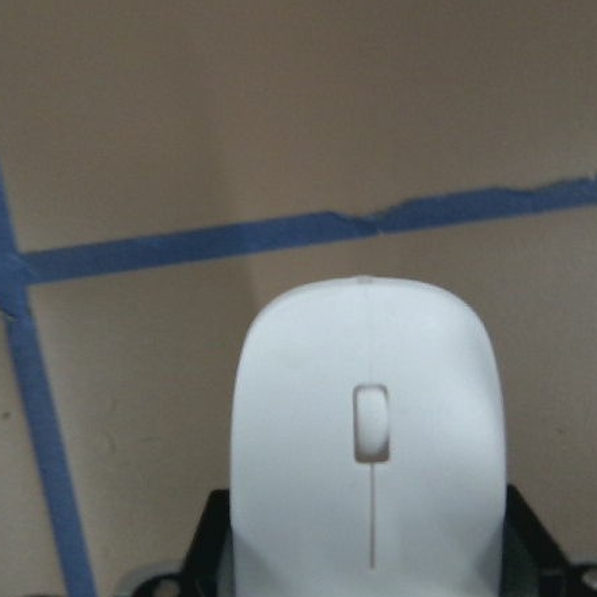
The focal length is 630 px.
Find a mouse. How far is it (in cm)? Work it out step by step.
Pixel: (368, 424)
Edges: (231, 447), (504, 447)
Apparent size = 504 - 231 = 273 px
Real size ≈ 6.0 cm
Depth = focal length × real size / apparent size = 630 × 6.0 / 273 = 13.8 cm
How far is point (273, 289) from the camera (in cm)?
21.0
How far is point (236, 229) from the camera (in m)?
0.206
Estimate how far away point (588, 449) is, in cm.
22.9
